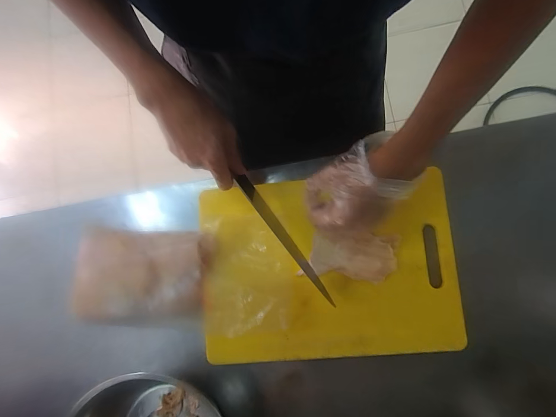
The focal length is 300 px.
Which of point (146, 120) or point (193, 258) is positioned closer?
point (193, 258)

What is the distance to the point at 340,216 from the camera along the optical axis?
331mm

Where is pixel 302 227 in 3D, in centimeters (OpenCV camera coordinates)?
(3.6, 2.7, 41.8)

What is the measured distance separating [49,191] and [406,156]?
150.0 cm

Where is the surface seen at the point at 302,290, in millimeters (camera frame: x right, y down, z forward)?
(35, 114, 407)

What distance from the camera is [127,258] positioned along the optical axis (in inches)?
16.18

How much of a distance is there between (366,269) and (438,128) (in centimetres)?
19.7

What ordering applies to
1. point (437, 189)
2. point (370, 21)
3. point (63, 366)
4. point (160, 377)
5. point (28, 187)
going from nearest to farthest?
point (370, 21)
point (437, 189)
point (160, 377)
point (63, 366)
point (28, 187)

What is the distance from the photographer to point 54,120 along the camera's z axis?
4.955 ft

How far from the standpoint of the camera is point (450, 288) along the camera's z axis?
38.8cm

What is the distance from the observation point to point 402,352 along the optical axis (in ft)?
1.257

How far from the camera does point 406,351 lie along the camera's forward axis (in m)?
0.382

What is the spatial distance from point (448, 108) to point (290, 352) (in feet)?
1.174

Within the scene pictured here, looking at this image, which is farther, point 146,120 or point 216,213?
point 146,120

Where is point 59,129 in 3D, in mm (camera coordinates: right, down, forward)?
(-1064, -384, 1502)

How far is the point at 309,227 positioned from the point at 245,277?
112 mm

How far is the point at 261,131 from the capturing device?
426mm

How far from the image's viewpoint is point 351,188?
0.323 meters

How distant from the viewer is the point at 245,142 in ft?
1.399

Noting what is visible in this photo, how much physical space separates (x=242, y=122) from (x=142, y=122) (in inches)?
48.96

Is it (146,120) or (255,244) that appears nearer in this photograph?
(255,244)

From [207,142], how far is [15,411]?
28.27 inches

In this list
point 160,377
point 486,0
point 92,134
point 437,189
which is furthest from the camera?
point 92,134
